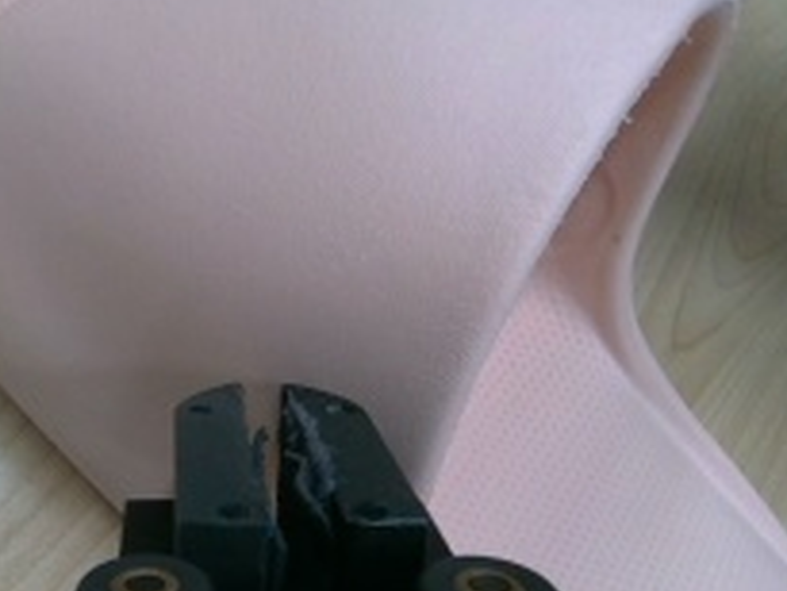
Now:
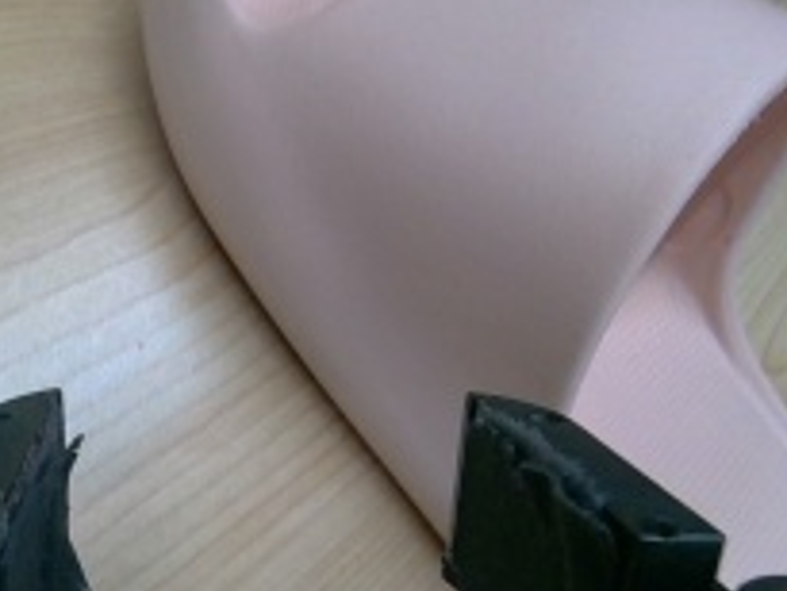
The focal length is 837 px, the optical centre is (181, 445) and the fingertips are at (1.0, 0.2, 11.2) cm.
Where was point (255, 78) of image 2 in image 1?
out of view
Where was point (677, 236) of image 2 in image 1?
[553, 233]
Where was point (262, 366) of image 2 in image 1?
[35, 487]
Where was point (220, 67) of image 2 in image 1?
out of view
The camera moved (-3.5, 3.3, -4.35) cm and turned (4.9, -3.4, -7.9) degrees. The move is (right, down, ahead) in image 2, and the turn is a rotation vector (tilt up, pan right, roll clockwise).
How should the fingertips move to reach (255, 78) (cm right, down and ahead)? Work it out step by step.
In image 1: out of view, so can't triangulate
Depth: about 16.5 cm
Right of the camera = (x - centre x) * depth / focal length = (255 - 181) * 16.5 / 837 = 1.5 cm
Down from the camera = (y - centre y) * depth / focal length = (78 - 445) * 16.5 / 837 = -7.2 cm
Offset = (right, down, depth) - fingertips = (1.5, -7.2, 16.5) - (1.0, 0.2, 11.2) = (0.5, -7.4, 5.3) cm
Would closing now pinch that exact spot? no
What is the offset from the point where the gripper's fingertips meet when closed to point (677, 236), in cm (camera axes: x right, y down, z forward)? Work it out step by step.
In image 1: (553, 233)
Lens distortion: small
Without the rotation = (553, 233) rotated by (-4.9, 3.4, 7.9) degrees = (629, 359)
Shift in y = 359 - 236 = 123 px
Pixels from centre = 359 - 445 = -86 px
Depth = (focal length * move down - pixels from centre * move ahead) / shift = (837 * 3.3 - (-86) * (-4.35)) / 123 = (2762.1 - 374.1) / 123 = 2388 / 123 = 19.4 cm
Right of the camera = (x - centre x) * depth / focal length = (677 - 181) * 19.4 / 837 = 11.5 cm
Down from the camera = (y - centre y) * depth / focal length = (236 - 445) * 19.4 / 837 = -4.8 cm
Offset = (right, down, depth) - fingertips = (11.5, -4.8, 19.4) - (1.0, 0.2, 11.2) = (10.5, -5.0, 8.2) cm
Would closing now pinch that exact spot? no
